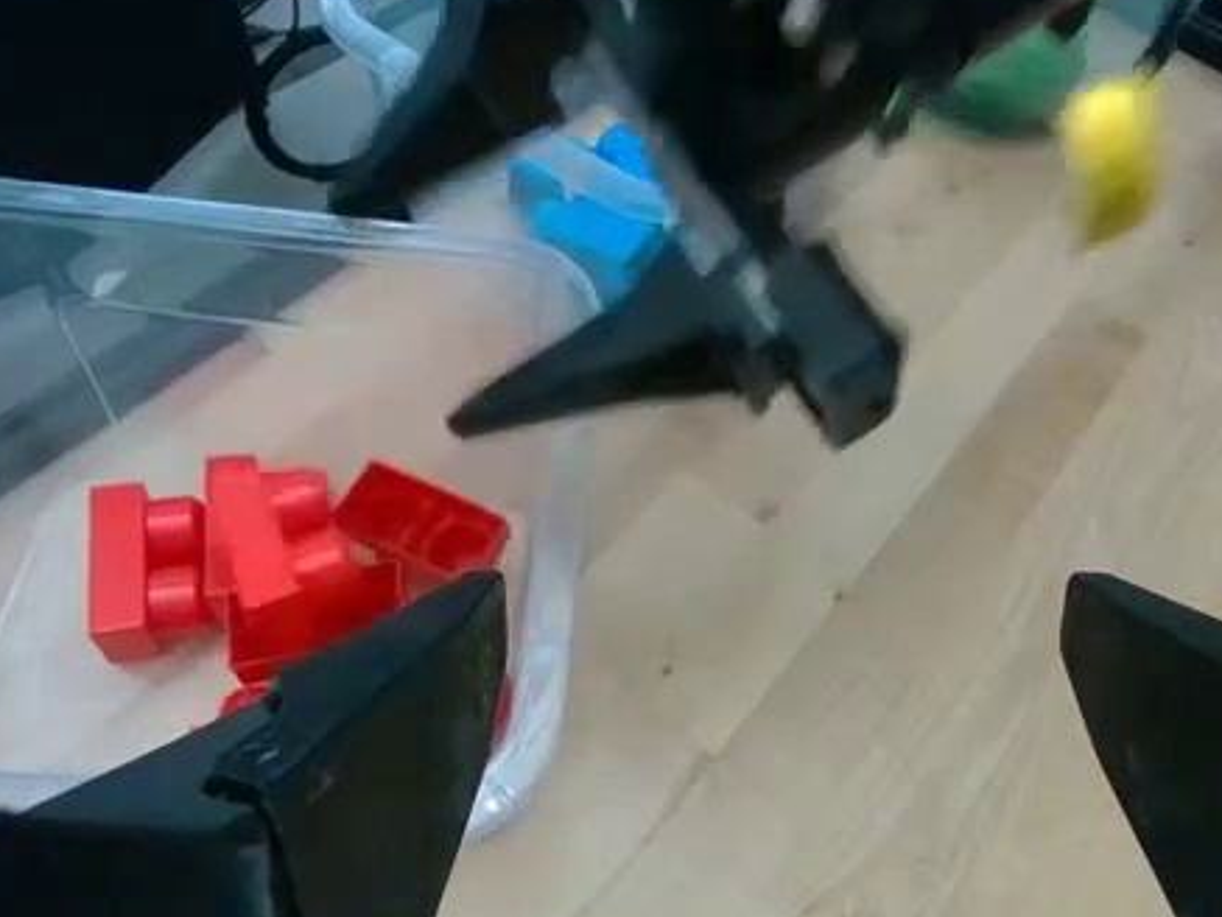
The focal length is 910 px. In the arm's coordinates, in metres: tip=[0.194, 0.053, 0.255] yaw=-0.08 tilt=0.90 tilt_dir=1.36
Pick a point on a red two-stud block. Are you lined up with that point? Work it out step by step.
Red two-stud block: pixel (146, 532)
Going straight down, the gripper lands at: (606, 894)
Offset right in the picture ≈ -0.194 m
Offset up in the picture ≈ 0.128 m
Picture right, in the arm's axes = (cos(yaw), sin(yaw)) = (cos(-0.08), sin(-0.08)) = (0.997, -0.080)
Picture up, in the arm's axes = (-sin(yaw), cos(yaw)) = (0.080, 0.997)
Move = offset right · picture right + offset up · picture up = -0.194 · (0.997, -0.080) + 0.128 · (0.080, 0.997) = (-0.183, 0.143) m
Target = tip + move = (0.194, 0.053) + (-0.183, 0.143) = (0.011, 0.196) m
Distance to move = √((-0.183)² + 0.143²) = 0.232 m
Lined up (within 0.02 m)? 0.232 ≥ 0.02, so no
